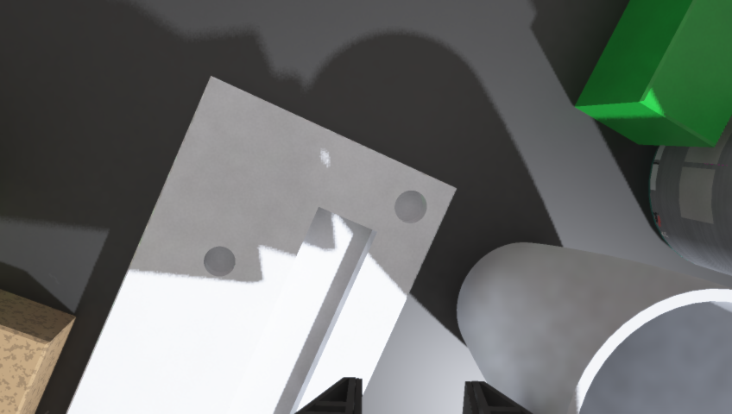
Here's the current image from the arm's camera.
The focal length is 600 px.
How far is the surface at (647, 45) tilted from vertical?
0°
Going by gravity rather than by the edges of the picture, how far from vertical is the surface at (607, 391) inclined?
6°
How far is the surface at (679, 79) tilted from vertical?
90°
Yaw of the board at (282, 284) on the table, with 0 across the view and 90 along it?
66°
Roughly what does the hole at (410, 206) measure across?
11 mm
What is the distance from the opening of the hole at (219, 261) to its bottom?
6 mm
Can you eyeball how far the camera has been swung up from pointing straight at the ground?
12°
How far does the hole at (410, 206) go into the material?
6 mm
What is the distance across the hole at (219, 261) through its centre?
9 mm
